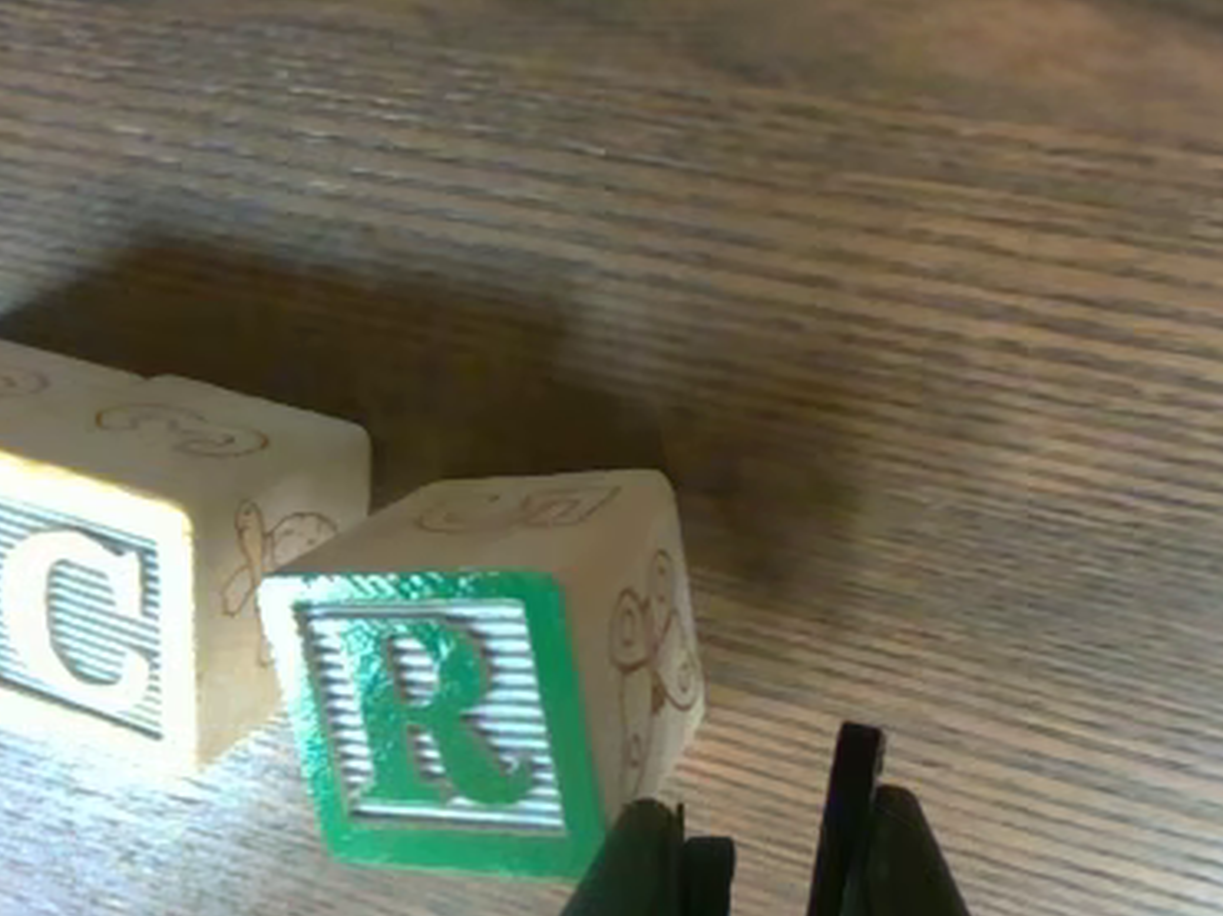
Query: To pick up the block at (480, 626), how wide is it across, in m?
Result: 0.040 metres
